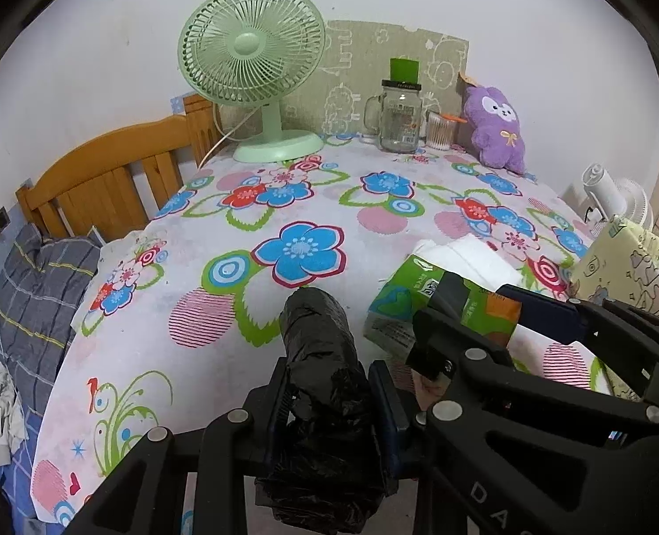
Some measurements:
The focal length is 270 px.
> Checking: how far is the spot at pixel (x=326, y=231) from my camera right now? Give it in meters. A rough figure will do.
0.26 m.
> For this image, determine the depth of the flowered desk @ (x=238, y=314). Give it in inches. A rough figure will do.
7 in.
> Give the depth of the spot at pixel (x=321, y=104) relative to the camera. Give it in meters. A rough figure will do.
0.53 m.
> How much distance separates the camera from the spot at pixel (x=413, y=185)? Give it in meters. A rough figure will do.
0.35 m.
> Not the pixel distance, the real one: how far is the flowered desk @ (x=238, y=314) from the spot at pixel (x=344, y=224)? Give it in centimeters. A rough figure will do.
14 cm.
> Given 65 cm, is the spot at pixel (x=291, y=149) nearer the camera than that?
Yes.
